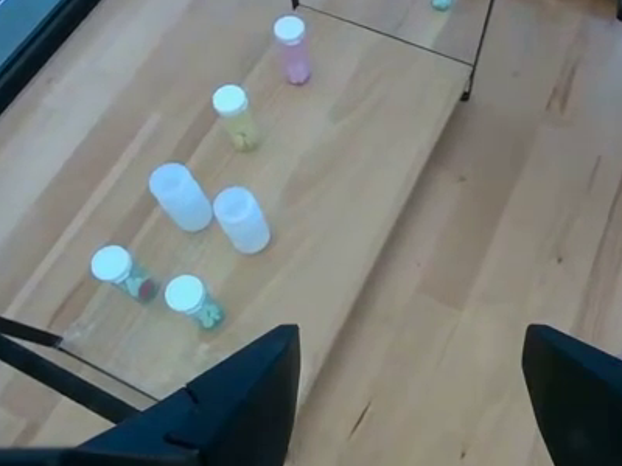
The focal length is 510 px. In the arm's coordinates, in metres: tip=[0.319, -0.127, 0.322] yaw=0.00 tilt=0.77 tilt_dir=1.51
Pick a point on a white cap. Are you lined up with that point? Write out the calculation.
White cap: pixel (112, 261)
Going straight down, the gripper lands at: (356, 451)
Error right in the picture ≈ -0.178 m
Error up in the picture ≈ 0.121 m
Picture right, in the arm's axes = (cos(yaw), sin(yaw)) = (cos(0.00), sin(0.00)) = (1.000, 0.000)
Picture up, in the arm's axes = (-sin(yaw), cos(yaw)) = (0.000, 1.000)
Move = error right × picture right + error up × picture up = -0.178 × (1.000, 0.000) + 0.121 × (0.000, 1.000) = (-0.178, 0.121) m
Goal = tip + move = (0.319, -0.127) + (-0.178, 0.121) = (0.141, -0.006) m
Distance to move = √((-0.178)² + 0.121²) = 0.215 m
Lined up (within 0.02 m)? 0.215 ≥ 0.02, so no
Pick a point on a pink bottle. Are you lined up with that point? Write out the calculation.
Pink bottle: pixel (288, 28)
Going straight down, the gripper lands at: (356, 451)
Error right in the picture ≈ -0.064 m
Error up in the picture ≈ 0.338 m
Picture right, in the arm's axes = (cos(yaw), sin(yaw)) = (cos(0.00), sin(0.00)) = (1.000, 0.000)
Picture up, in the arm's axes = (-sin(yaw), cos(yaw)) = (0.000, 1.000)
Move = error right × picture right + error up × picture up = -0.064 × (1.000, 0.000) + 0.338 × (0.000, 1.000) = (-0.064, 0.338) m
Goal = tip + move = (0.319, -0.127) + (-0.064, 0.338) = (0.255, 0.211) m
Distance to move = √((-0.064)² + 0.338²) = 0.344 m
Lined up (within 0.02 m)? 0.344 ≥ 0.02, so no
